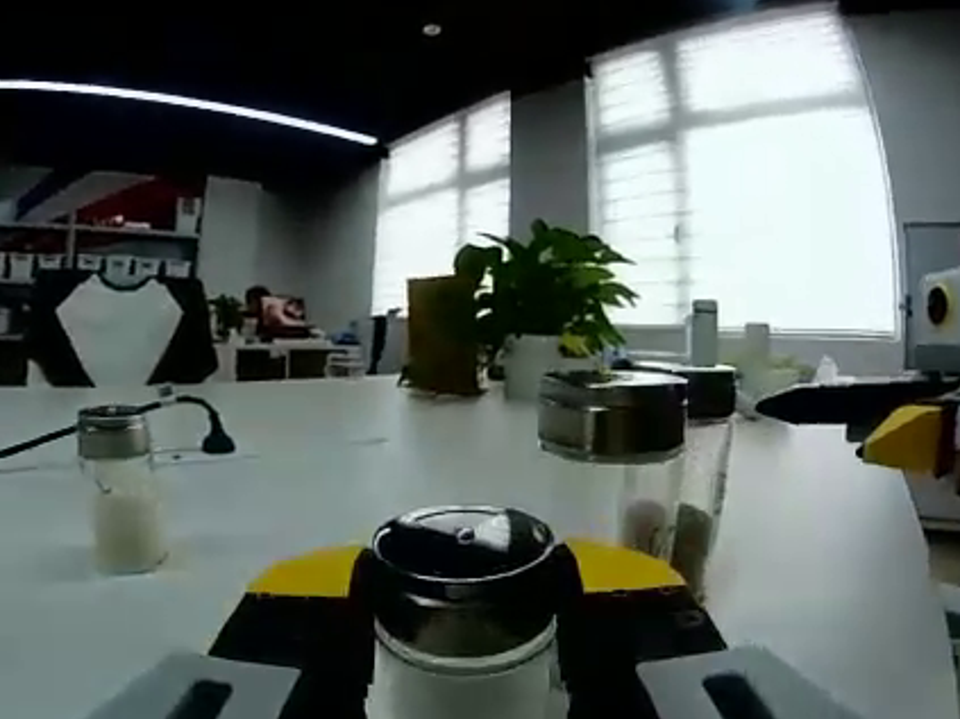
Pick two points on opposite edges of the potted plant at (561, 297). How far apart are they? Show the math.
Real size ≈ 30.2 cm
Opposite edges: (476, 326), (616, 280)
Size in pixels = √((616 - 476)² + (326 - 280)²) = 147 px
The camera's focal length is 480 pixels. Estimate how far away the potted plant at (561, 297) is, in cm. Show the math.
Depth = focal length · real size / size in pixels = 480 · 30.2 / 147 = 98.6 cm
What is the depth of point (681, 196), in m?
2.294
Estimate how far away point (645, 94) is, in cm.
240.7
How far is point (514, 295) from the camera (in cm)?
93.3
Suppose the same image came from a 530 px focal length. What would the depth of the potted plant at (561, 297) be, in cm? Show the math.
Depth = focal length · real size / size in pixels = 530 · 30.2 / 147 = 108.9 cm
